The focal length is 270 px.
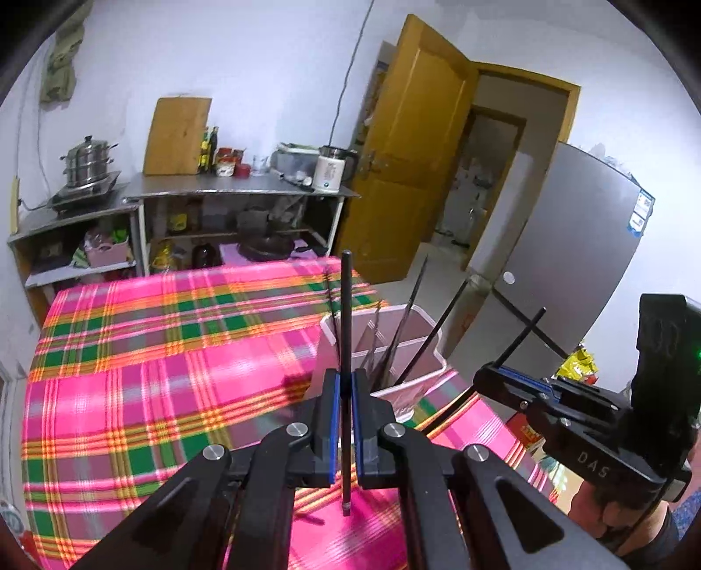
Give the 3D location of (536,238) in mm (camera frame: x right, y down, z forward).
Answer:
(787, -285, 897)

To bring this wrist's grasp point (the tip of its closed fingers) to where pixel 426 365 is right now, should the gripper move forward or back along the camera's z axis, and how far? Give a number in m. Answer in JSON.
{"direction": "forward", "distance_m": 0.227}

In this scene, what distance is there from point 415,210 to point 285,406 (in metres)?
1.875

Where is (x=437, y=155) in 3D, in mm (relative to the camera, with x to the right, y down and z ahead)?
(650, -1091, 1648)

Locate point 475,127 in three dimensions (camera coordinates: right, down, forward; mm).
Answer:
(1688, -2378, 2696)

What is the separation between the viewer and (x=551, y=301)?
2.893 feet

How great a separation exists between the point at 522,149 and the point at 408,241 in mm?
1799

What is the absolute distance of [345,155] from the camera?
122.8cm

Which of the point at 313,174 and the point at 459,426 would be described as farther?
the point at 313,174

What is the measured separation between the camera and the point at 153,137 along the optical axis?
3.028 feet

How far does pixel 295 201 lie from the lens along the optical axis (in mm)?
1533

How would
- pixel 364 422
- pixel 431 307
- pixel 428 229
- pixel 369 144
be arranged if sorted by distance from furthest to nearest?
pixel 428 229 → pixel 431 307 → pixel 369 144 → pixel 364 422

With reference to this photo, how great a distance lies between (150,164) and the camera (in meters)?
0.998

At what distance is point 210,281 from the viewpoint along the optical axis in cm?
51.9

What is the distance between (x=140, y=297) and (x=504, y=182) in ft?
10.463

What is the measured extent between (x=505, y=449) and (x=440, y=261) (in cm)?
293.3

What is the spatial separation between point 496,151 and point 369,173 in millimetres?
2503

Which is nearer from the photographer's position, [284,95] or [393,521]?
[393,521]

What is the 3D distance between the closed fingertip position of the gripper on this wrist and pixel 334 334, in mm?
154

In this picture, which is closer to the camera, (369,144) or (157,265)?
(157,265)

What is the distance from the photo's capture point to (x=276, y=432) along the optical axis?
77 millimetres

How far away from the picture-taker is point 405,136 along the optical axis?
4.600ft

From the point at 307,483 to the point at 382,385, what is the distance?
0.261 meters

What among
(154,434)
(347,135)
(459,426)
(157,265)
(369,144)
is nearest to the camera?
(154,434)

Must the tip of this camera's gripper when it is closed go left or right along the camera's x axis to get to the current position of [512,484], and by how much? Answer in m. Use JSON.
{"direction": "right", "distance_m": 0.043}

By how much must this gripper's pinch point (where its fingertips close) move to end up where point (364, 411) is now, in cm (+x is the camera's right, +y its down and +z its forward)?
(0.6, 0.2, -4.2)

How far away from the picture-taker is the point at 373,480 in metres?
0.066
